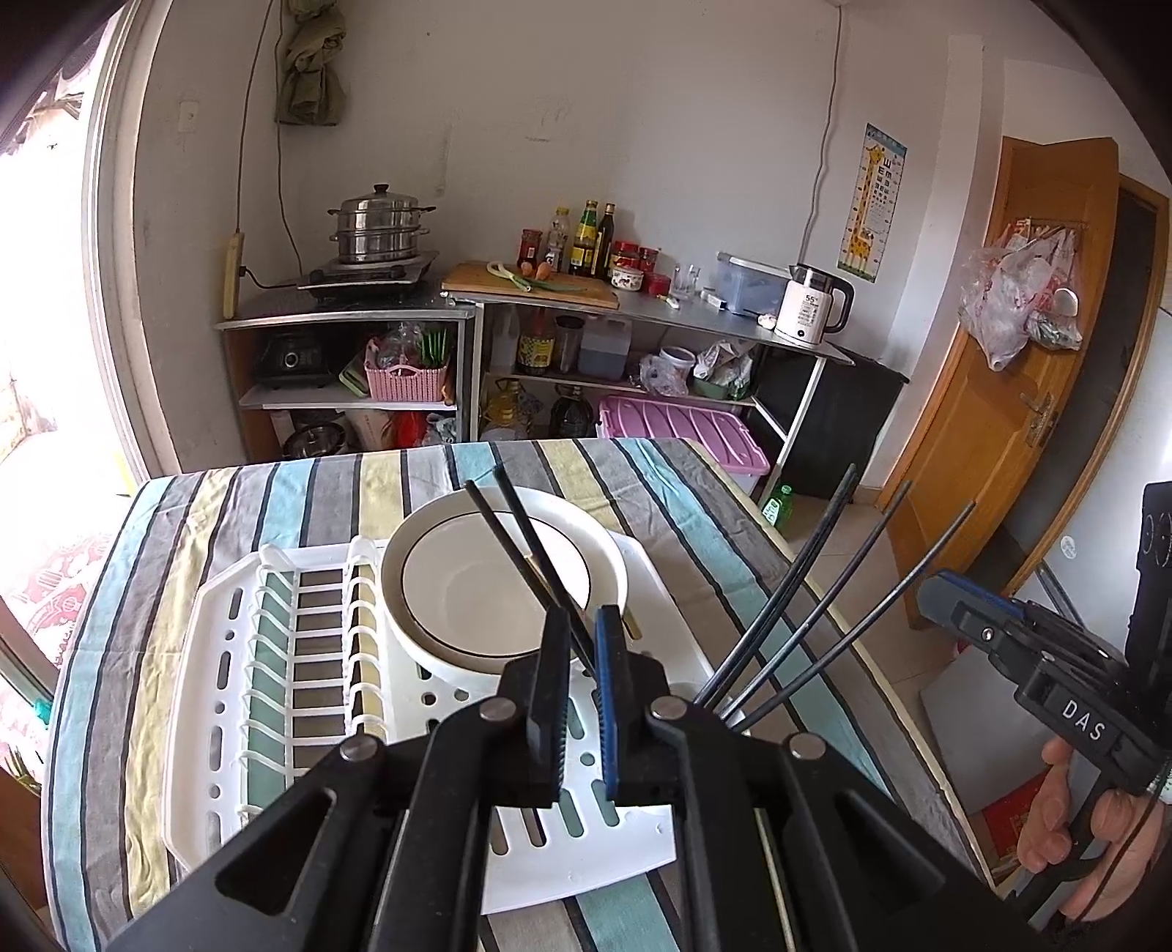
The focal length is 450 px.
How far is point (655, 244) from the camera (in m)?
1.324
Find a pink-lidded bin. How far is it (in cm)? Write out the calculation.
Pixel: (718, 431)
Edge pixels: (602, 399), (768, 464)
Size in the image = sqrt((768 - 602)^2 + (464 - 399)^2) = 178 px
Real size: about 59.7 cm
Depth = focal length * real size / size in the image = 450 * 59.7 / 178 = 150.9 cm
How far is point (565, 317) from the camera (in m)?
1.405
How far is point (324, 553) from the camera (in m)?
0.338
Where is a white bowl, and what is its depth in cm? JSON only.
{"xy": [458, 606], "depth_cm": 26.3}
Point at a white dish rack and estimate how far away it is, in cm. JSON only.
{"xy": [283, 629], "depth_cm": 27.4}
